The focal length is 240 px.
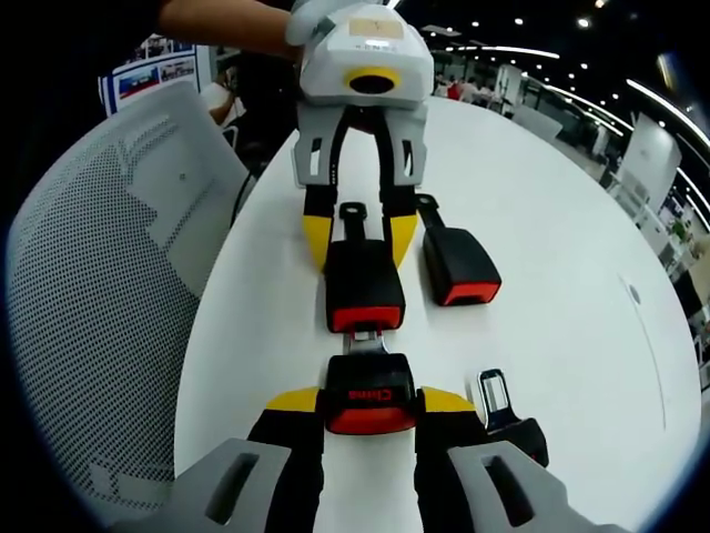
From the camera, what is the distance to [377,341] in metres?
0.15

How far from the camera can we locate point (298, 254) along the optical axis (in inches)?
8.55

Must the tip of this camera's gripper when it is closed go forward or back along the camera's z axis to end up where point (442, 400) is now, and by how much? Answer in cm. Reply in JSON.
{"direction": "back", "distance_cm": 3.6}

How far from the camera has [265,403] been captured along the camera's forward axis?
0.437 feet

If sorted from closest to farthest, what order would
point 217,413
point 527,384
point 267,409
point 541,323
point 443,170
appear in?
point 267,409
point 217,413
point 527,384
point 541,323
point 443,170

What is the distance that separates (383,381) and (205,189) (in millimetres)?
282

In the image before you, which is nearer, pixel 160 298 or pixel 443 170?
pixel 160 298

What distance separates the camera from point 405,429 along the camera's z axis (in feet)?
0.36

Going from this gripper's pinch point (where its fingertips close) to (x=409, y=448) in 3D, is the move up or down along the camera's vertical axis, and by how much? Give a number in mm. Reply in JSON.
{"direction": "down", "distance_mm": 49}

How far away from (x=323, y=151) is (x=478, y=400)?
20.9 centimetres

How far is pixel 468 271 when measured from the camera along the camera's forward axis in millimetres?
173

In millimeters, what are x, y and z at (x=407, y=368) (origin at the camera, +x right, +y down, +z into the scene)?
(26, 52, 124)

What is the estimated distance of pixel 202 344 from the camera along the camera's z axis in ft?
0.50

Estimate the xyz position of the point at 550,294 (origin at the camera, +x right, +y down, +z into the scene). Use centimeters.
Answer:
(20.8, 2.1, 19.9)

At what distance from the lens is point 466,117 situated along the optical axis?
0.70 m

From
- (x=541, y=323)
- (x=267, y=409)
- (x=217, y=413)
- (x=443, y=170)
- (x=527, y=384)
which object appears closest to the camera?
(x=267, y=409)

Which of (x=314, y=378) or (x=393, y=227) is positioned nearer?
(x=314, y=378)

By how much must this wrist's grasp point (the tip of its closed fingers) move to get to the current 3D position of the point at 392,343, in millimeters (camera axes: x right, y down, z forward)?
(18, -12, 41)

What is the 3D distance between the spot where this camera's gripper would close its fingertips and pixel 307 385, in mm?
47

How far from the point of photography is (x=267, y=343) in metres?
0.16

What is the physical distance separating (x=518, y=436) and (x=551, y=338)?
120 mm

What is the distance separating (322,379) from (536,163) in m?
0.71

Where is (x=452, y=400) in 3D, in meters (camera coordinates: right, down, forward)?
(0.039, 0.055, 0.088)

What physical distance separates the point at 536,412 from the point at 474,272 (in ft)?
0.43

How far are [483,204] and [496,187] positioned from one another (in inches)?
3.40

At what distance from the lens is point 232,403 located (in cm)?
12.9

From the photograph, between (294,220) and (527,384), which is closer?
(527,384)
